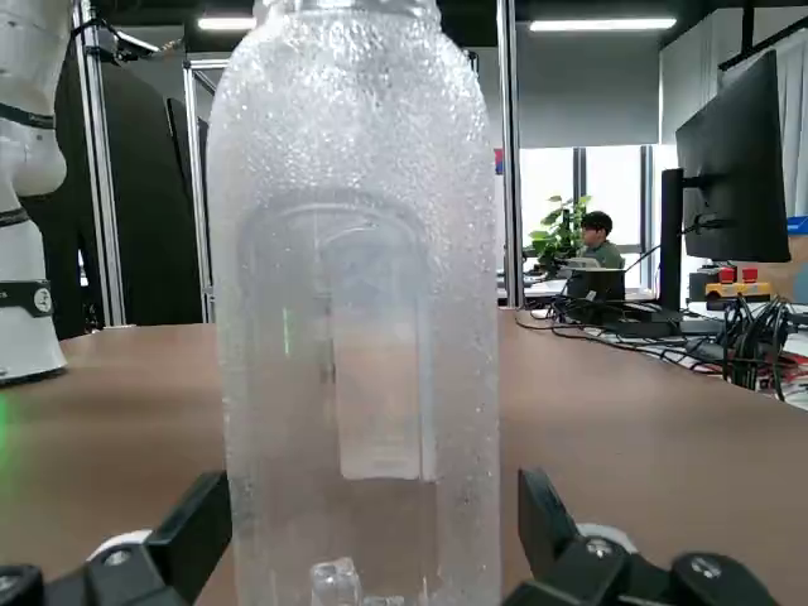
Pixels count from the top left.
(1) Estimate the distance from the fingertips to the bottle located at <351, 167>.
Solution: 3.7 inches
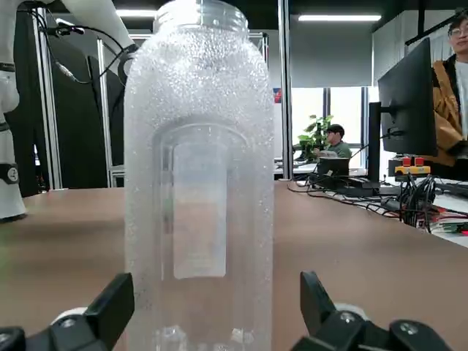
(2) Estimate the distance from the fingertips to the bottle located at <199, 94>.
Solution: 3.8 inches
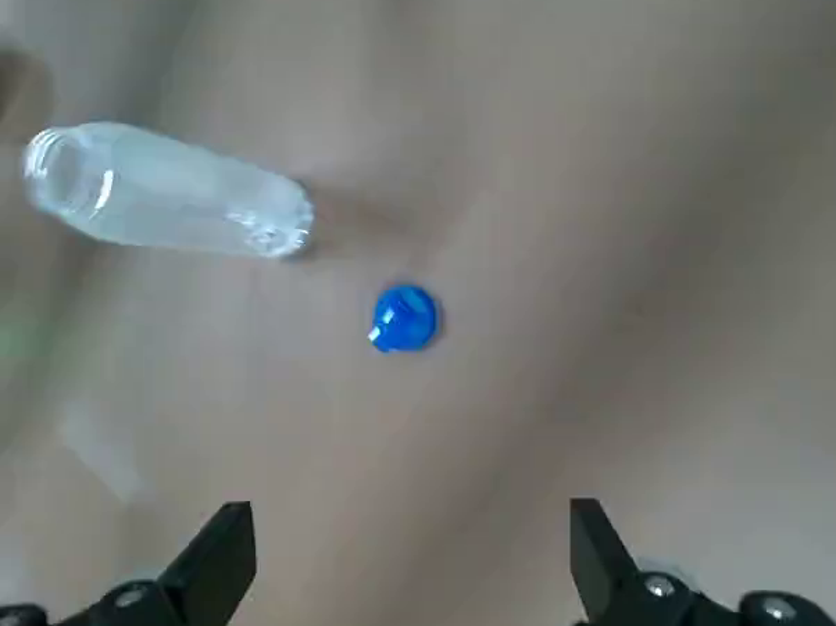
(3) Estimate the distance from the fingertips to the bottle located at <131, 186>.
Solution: 13.1 inches
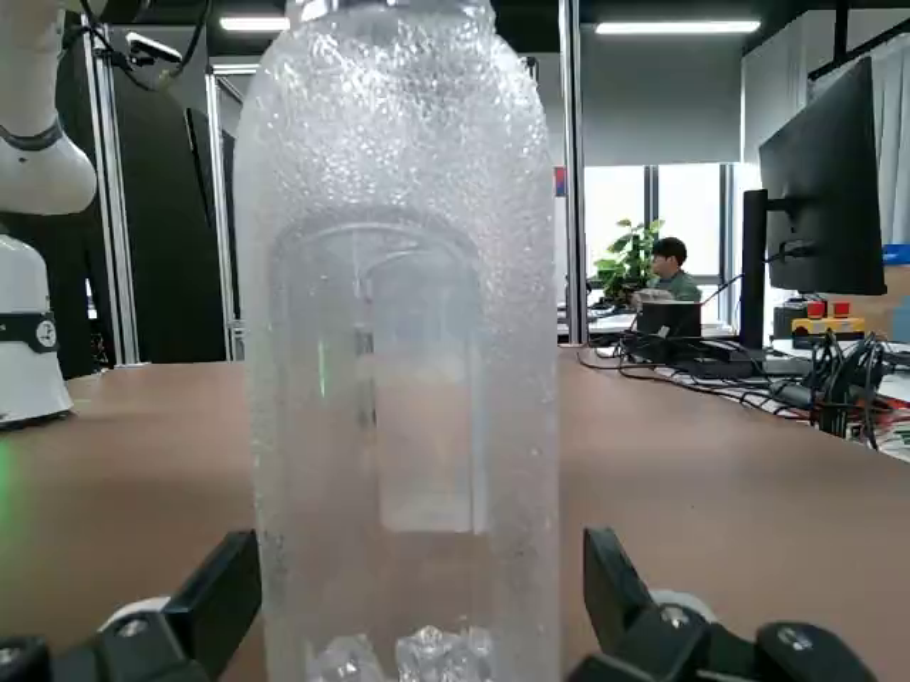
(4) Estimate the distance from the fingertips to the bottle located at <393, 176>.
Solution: 3.8 inches
